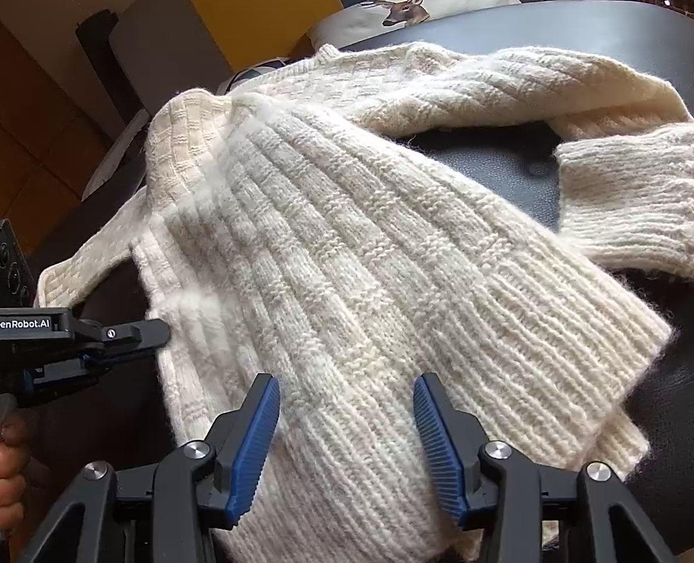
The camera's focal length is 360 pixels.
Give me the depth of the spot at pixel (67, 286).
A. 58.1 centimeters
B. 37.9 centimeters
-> B
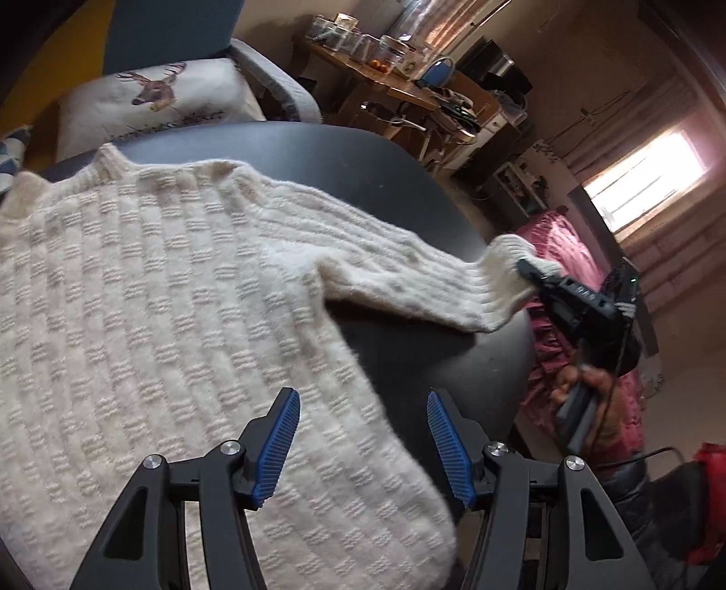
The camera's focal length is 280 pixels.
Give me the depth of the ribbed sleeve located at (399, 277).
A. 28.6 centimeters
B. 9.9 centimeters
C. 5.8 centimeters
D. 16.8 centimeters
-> A
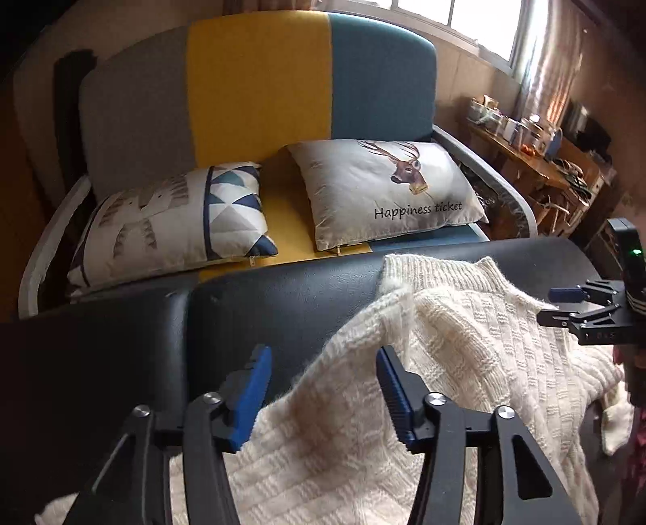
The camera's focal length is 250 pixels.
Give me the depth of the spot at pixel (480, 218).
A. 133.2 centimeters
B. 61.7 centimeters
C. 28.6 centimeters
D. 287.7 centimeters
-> B
